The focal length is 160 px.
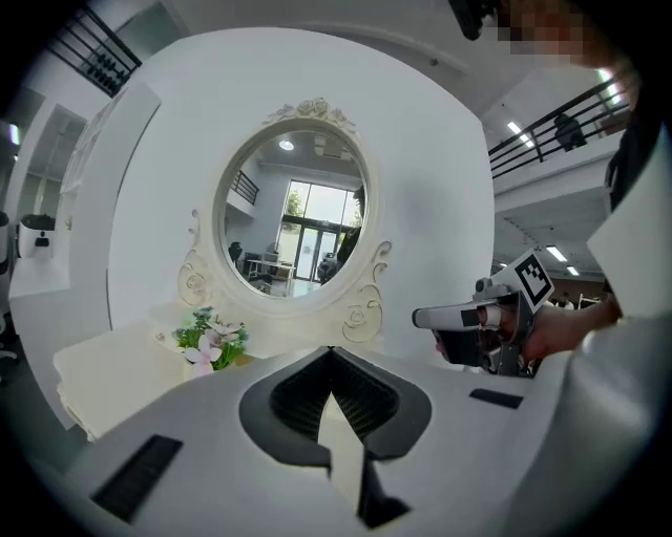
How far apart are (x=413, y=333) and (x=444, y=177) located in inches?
23.48

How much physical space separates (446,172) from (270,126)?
660 millimetres

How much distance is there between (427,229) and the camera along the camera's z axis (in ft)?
1.616

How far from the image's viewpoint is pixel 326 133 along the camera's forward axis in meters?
0.443

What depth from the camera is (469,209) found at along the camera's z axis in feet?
1.657

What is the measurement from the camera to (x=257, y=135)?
397 millimetres

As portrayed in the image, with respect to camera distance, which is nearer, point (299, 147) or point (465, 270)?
point (299, 147)

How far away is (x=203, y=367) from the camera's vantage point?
0.634ft

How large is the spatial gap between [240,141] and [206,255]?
0.379 m

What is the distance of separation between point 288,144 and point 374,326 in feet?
2.175

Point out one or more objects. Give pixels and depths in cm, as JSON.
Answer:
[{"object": "flowers", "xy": [210, 342], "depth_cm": 22.1}]

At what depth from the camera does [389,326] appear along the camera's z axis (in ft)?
1.628

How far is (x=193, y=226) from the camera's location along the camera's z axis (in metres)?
0.390

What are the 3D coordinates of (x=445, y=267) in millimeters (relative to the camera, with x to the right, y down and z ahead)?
(401, -1, 505)

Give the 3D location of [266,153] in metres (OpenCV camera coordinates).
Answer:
(-0.233, -0.393, 0.449)

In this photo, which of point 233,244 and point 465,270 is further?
point 465,270

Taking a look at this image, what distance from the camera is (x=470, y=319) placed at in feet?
0.484
